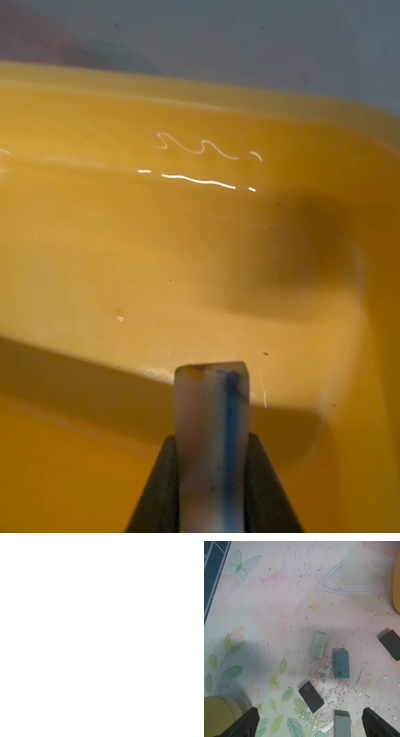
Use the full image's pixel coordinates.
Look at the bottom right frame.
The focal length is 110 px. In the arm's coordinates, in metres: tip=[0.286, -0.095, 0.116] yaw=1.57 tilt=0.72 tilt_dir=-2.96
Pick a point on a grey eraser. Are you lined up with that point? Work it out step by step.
Grey eraser: pixel (342, 722)
Going straight down, the gripper lands at: (321, 688)
Error right in the picture ~ 0.034 m
Error up in the picture ~ -0.047 m
Picture right, in the arm's axes = (cos(yaw), sin(yaw)) = (cos(1.57), sin(1.57)) = (0.001, 1.000)
Picture up, in the arm's axes = (-sin(yaw), cos(yaw)) = (-1.000, 0.001)
Move = error right * picture right + error up * picture up = 0.034 * (0.001, 1.000) + (-0.047) * (-1.000, 0.001) = (0.047, 0.034) m
New position = tip + move = (0.286, -0.095) + (0.047, 0.034) = (0.333, -0.061) m
Length of the move = sqrt(0.047**2 + 0.034**2) = 0.058 m
Lined up (within 0.02 m)? 0.058 >= 0.02, so no
